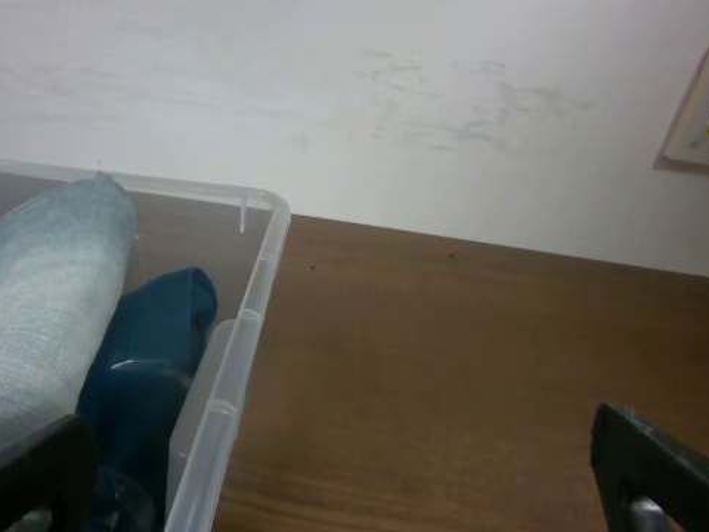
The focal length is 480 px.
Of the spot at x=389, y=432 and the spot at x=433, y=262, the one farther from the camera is the spot at x=433, y=262.
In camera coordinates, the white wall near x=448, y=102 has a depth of 56.2 centimeters.
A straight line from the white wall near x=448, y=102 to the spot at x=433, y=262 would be 18.6 centimeters long.
